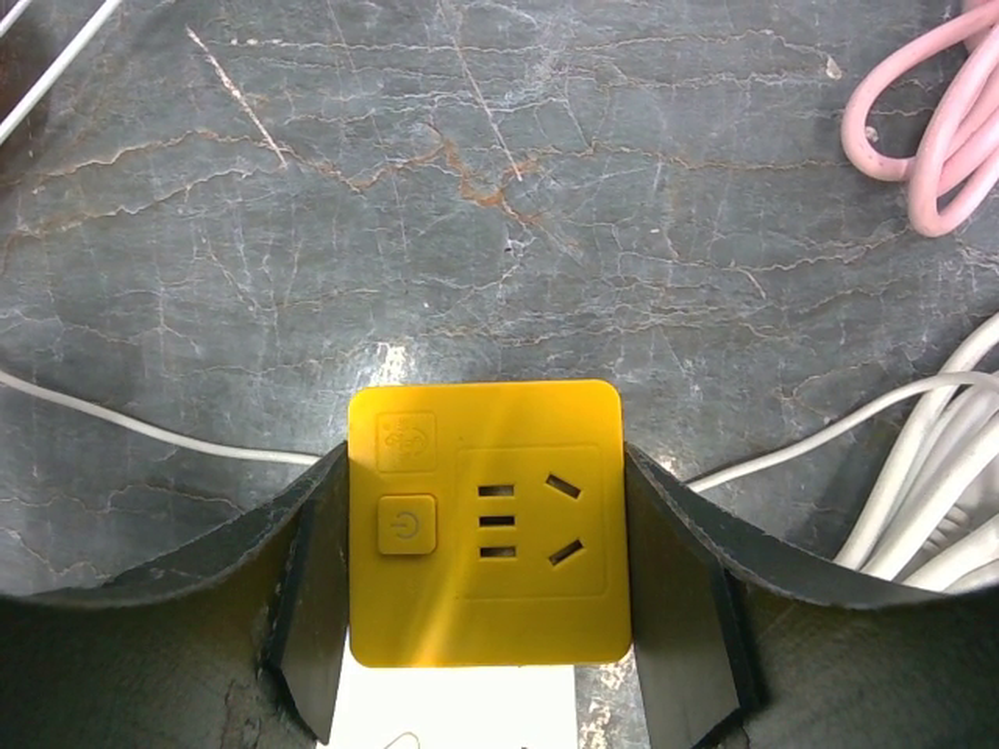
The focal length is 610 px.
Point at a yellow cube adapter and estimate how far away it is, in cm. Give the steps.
Pixel: (490, 545)
Edge pixels: (483, 384), (491, 663)
Span in the image = √((491 − 483)² + (663 − 384)²) = 279 px
Physical span ≈ 5.8 cm
Distance from the camera = focal length × physical span / span in the image = 610 × 5.8 / 279 = 12.7 cm
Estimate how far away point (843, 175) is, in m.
0.214
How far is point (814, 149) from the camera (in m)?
0.215
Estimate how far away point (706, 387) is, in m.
0.218
